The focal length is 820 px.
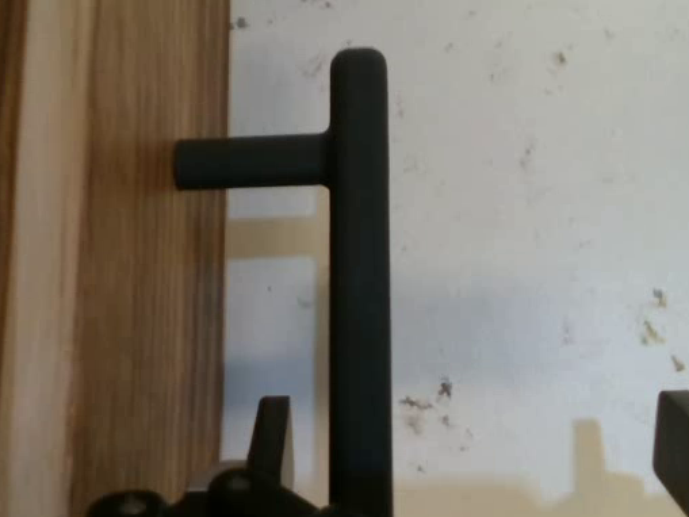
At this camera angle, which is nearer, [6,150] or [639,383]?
[6,150]

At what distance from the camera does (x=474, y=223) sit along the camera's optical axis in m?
0.27

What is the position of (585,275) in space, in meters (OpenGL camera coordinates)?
(0.075, -0.005, -0.258)

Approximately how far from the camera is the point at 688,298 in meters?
0.25

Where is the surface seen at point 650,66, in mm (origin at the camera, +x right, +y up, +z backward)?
(98, 62, -270)

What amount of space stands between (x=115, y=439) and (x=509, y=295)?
13.7cm

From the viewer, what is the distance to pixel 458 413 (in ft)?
0.84

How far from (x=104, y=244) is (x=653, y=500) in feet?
0.57

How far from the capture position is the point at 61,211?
15.2cm

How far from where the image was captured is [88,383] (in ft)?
0.52

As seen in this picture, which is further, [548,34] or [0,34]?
[548,34]

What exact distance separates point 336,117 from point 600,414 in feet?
0.40

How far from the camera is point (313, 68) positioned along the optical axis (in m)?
0.29

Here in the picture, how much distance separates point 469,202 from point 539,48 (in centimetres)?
5.7

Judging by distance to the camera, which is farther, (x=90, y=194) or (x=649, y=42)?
(x=649, y=42)

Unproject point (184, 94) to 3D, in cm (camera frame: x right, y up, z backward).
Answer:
(-4.4, 4.5, -22.5)

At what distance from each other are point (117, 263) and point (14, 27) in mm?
50

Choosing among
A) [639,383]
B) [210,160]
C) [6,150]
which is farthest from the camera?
[639,383]

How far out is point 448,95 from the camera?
278mm

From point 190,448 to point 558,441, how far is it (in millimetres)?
110

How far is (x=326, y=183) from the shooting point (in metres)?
0.21

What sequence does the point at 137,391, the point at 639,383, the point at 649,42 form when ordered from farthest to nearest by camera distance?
the point at 649,42 > the point at 639,383 > the point at 137,391

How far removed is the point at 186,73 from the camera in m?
0.23
